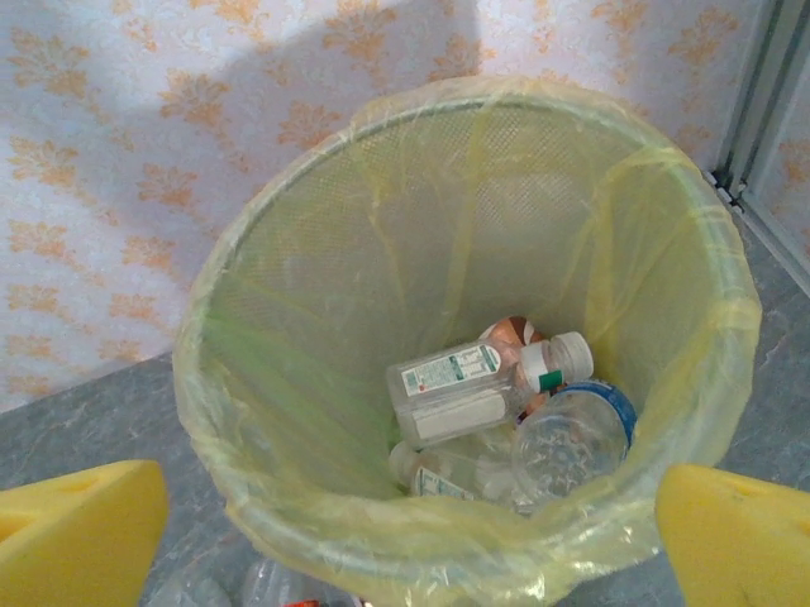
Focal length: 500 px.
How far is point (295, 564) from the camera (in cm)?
18.9
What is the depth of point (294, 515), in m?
0.192
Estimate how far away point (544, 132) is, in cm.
29.1
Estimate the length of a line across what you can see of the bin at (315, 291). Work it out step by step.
True size: about 25.4 cm
Edges: (312, 573), (633, 117)
Size in pixels = sqrt((633 - 312)^2 + (573 - 117)^2) = 558 px
